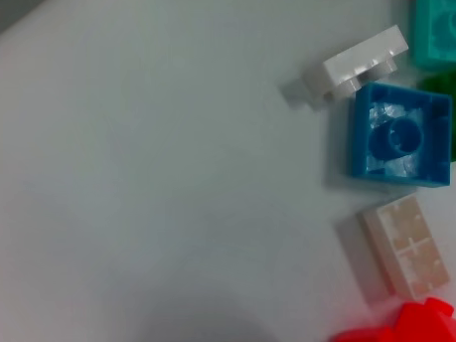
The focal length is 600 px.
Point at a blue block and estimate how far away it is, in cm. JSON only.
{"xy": [402, 125], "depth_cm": 20.7}
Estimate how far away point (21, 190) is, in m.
0.182
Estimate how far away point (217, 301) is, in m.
0.191
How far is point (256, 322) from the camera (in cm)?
19.3
